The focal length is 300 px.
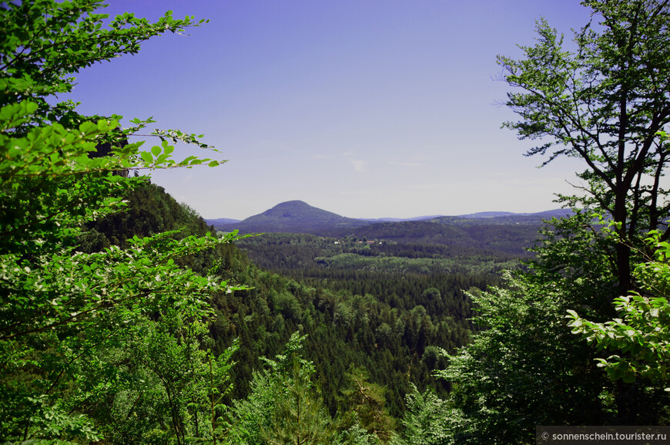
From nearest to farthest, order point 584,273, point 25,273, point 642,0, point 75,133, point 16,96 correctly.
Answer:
1. point 75,133
2. point 16,96
3. point 25,273
4. point 642,0
5. point 584,273

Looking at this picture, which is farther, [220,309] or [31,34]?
[220,309]

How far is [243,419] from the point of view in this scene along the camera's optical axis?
32.4 ft

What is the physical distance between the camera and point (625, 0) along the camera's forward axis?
7.74 metres

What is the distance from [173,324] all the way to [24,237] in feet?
21.9

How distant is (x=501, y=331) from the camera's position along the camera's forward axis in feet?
32.1

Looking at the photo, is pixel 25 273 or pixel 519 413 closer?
pixel 25 273

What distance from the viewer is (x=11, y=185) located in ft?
6.62

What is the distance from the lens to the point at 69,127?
2.80 metres

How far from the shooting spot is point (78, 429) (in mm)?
3723

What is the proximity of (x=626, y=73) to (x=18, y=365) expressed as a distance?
14079 millimetres

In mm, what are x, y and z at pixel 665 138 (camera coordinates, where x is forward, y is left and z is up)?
(3834, -4188, 1063)

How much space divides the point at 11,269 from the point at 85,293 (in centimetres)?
61

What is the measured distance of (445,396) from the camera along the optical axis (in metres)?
68.6

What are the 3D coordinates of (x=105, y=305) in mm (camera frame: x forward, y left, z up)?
(3193, 2416, -877)

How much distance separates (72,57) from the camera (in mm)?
3150

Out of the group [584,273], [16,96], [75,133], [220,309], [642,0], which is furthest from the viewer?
[220,309]

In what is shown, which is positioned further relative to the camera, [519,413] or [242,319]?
[242,319]

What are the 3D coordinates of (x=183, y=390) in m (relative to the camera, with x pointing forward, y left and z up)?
(8.52, 4.26, -4.72)

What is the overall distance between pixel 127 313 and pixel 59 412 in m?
1.75

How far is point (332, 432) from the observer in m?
6.57

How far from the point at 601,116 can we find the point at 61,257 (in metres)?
12.6

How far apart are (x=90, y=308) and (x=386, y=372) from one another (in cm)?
8565
